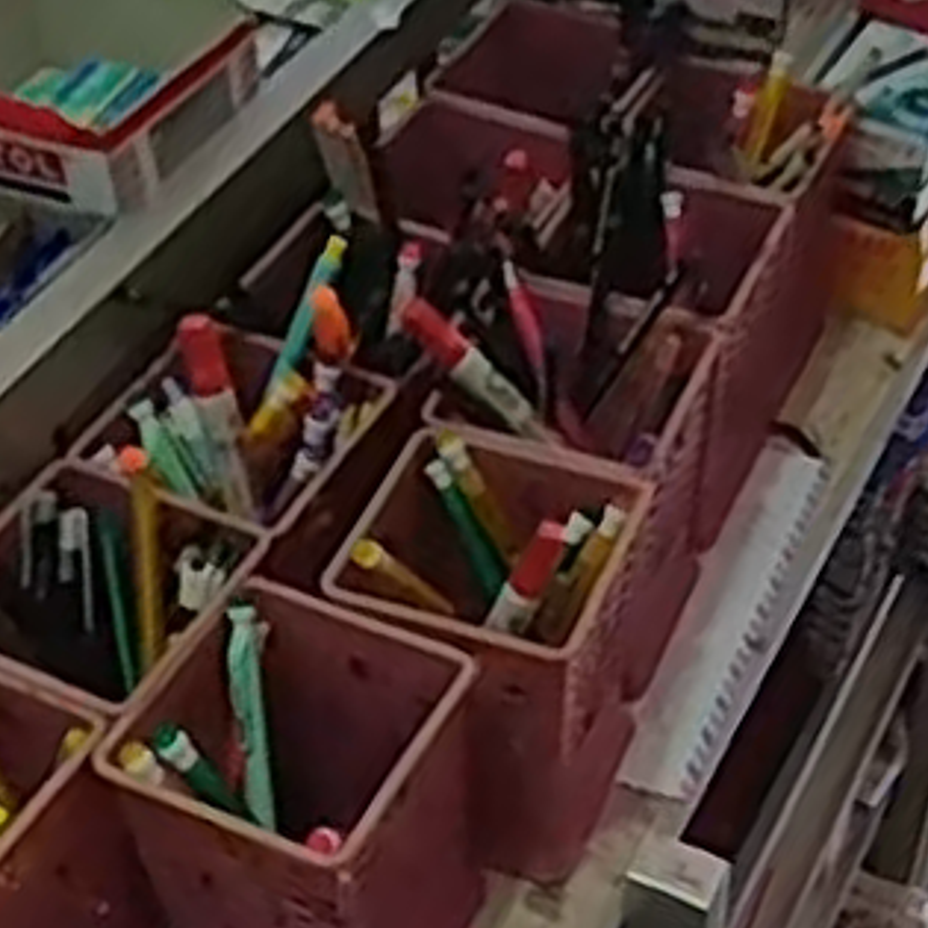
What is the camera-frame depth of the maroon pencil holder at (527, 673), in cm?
68.2
